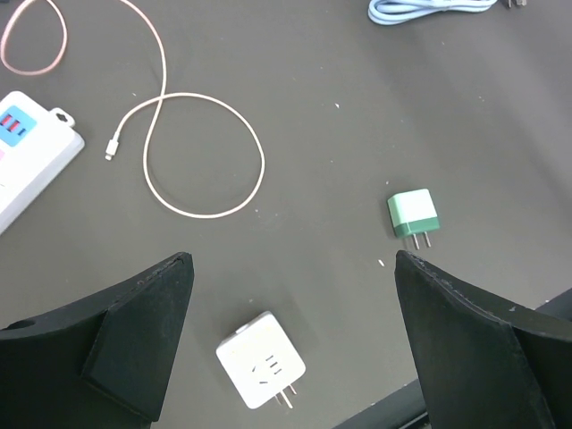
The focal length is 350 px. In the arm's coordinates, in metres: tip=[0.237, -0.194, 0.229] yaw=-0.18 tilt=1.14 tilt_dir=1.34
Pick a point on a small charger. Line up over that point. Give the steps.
Small charger: at (261, 361)
Going straight down, the gripper lands at: (272, 288)
Offset right in the image ≈ -0.011 m
Offset up in the image ≈ -0.062 m
Image right, in the arm's axes = (cos(yaw), sin(yaw)) = (cos(-0.18), sin(-0.18)) = (0.984, -0.179)
Image up, in the arm's axes = (-sin(yaw), cos(yaw)) = (0.179, 0.984)
Move = offset right * image right + offset up * image up = -0.011 * (0.984, -0.179) + (-0.062) * (0.179, 0.984) = (-0.022, -0.059) m
Goal = tip + move = (0.237, -0.194) + (-0.022, -0.059) = (0.215, -0.253) m
Distance to move = sqrt((-0.022)^2 + (-0.059)^2) = 0.063 m
Lined up already (within 0.02 m)? 0.063 >= 0.02, so no
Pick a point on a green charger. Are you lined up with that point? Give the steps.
Green charger: at (412, 209)
Going straight down, the gripper lands at: (272, 288)
Offset right in the image ≈ 0.142 m
Offset up in the image ≈ 0.079 m
Image right, in the arm's axes = (cos(yaw), sin(yaw)) = (cos(-0.18), sin(-0.18)) = (0.984, -0.179)
Image up, in the arm's axes = (-sin(yaw), cos(yaw)) = (0.179, 0.984)
Move = offset right * image right + offset up * image up = 0.142 * (0.984, -0.179) + 0.079 * (0.179, 0.984) = (0.154, 0.052) m
Goal = tip + move = (0.237, -0.194) + (0.154, 0.052) = (0.391, -0.142) m
Distance to move = sqrt(0.154^2 + 0.052^2) = 0.163 m
Lined up (within 0.02 m)? 0.163 >= 0.02, so no
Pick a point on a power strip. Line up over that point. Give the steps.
Power strip: at (40, 142)
Going straight down, the gripper lands at: (272, 288)
Offset right in the image ≈ -0.229 m
Offset up in the image ≈ 0.136 m
Image right, in the arm's axes = (cos(yaw), sin(yaw)) = (cos(-0.18), sin(-0.18)) = (0.984, -0.179)
Image up, in the arm's axes = (-sin(yaw), cos(yaw)) = (0.179, 0.984)
Move = offset right * image right + offset up * image up = -0.229 * (0.984, -0.179) + 0.136 * (0.179, 0.984) = (-0.201, 0.175) m
Goal = tip + move = (0.237, -0.194) + (-0.201, 0.175) = (0.036, -0.019) m
Distance to move = sqrt((-0.201)^2 + 0.175^2) = 0.267 m
Lined up already (within 0.02 m)? 0.267 >= 0.02, so no
